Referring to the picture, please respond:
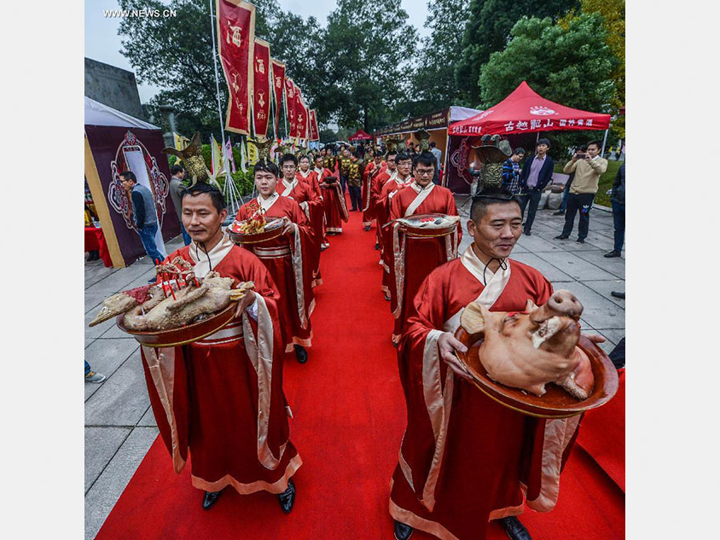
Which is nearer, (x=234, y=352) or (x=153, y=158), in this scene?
(x=234, y=352)

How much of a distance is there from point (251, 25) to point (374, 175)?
5.34 meters

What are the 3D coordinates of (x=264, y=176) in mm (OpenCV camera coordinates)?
(-1222, -1204, 4326)

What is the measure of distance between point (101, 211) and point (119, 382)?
4.90 meters

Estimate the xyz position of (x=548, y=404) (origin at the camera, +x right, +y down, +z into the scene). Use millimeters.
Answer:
(694, 498, 1259)

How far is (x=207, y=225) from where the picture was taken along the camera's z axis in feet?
6.72

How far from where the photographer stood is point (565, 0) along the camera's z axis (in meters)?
18.5

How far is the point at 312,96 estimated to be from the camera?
32.1 meters

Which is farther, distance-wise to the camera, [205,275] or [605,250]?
[605,250]

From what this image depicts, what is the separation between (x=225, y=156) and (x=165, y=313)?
679 centimetres

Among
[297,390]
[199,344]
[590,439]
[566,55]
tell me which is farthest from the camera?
[566,55]

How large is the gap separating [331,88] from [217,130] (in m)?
11.2

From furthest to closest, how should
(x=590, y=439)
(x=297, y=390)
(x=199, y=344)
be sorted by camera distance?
(x=297, y=390)
(x=590, y=439)
(x=199, y=344)

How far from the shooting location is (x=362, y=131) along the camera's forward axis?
33979 mm

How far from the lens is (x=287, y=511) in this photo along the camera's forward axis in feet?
7.74

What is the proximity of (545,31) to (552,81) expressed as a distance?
2185 mm

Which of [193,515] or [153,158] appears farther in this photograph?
[153,158]

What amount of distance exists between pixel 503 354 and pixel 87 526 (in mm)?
2942

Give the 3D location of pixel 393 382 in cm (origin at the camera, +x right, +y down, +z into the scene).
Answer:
(36, 121, 363)

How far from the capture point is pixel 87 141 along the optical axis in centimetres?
640

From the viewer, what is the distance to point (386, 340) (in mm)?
4443

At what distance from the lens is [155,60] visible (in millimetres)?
24835

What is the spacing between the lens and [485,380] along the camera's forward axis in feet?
4.36
